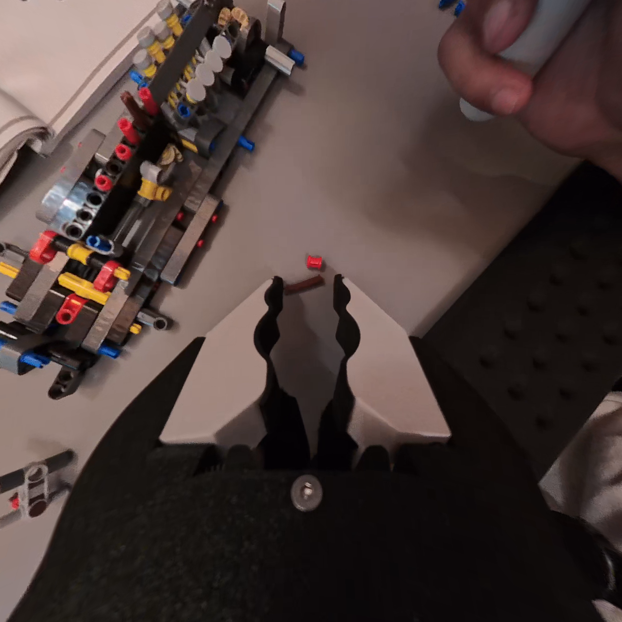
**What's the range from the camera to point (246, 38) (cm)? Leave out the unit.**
13.8

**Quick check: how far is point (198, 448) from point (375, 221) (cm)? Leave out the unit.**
15.0

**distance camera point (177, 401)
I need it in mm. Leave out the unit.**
71

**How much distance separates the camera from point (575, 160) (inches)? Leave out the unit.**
7.1

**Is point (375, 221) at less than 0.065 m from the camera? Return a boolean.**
false

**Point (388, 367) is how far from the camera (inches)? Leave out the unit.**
3.2

